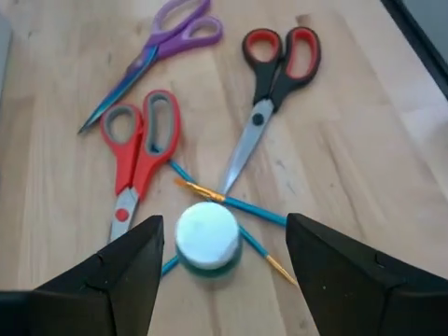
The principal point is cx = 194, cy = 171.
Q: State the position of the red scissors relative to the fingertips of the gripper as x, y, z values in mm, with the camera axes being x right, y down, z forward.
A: (-54, -30, 139)
